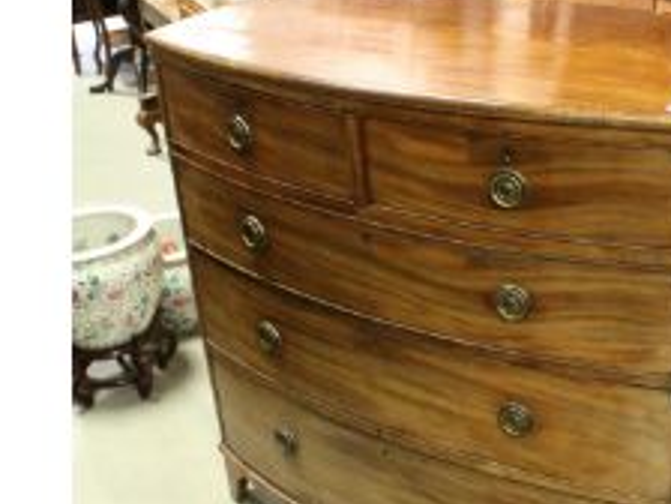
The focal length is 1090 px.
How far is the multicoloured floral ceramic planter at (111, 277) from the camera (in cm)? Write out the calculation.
Endpoints: (113, 205), (113, 349)
Real span ≈ 35.6 cm
Span in pixels = 349 - 205 = 144 px
Depth = focal length * real span / span in pixels = 1090 * 35.6 / 144 = 269.5 cm
